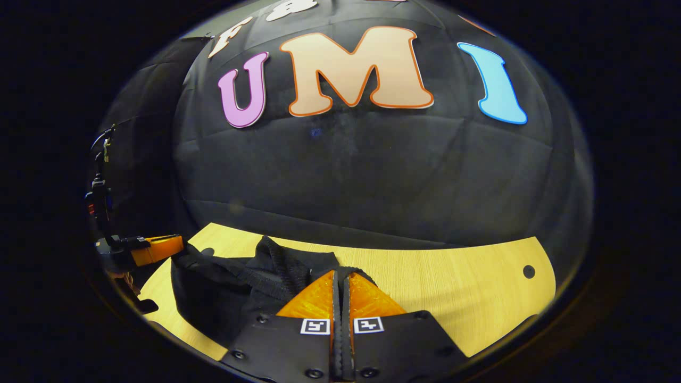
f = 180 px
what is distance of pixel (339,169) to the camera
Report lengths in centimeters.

About 44.3 centimeters from the camera.

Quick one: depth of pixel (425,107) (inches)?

About 11.7 inches from the camera.

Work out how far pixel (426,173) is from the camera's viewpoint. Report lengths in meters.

Pixel (426,173) sits about 0.372 meters away.

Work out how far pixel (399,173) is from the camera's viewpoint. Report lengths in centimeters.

The camera is 39.6 centimeters from pixel (399,173).

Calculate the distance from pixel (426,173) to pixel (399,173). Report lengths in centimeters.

Approximately 6.8 centimeters.

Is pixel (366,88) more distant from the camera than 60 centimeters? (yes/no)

no

